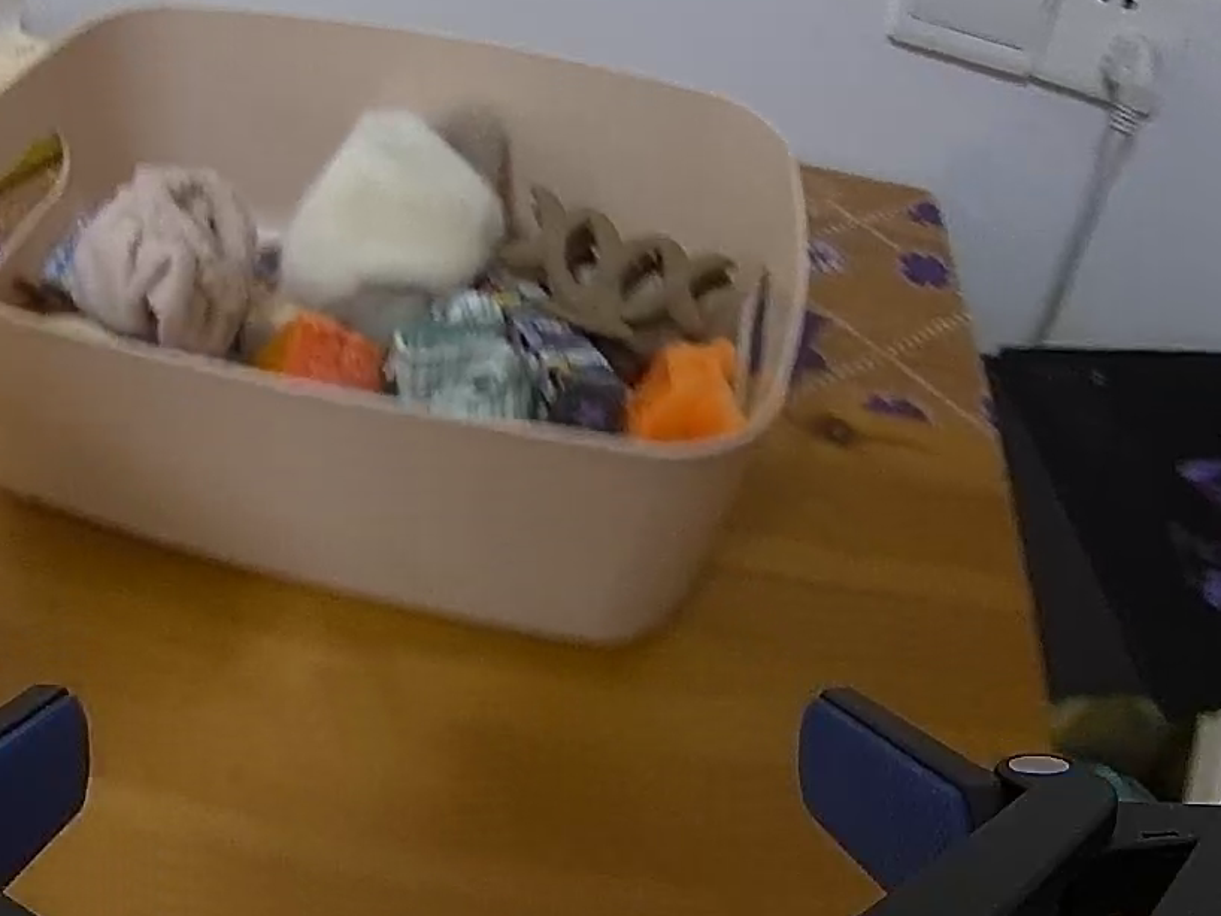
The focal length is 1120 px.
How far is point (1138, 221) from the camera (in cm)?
59.2
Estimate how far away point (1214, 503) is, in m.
0.535
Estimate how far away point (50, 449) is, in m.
0.363
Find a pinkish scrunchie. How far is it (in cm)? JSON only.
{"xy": [169, 260], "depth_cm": 36.5}
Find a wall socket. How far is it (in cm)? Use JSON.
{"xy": [1050, 6], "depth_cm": 50.6}
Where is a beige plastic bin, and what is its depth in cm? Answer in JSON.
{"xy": [318, 499], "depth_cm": 33.5}
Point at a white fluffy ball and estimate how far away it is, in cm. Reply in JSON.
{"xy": [393, 215], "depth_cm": 40.7}
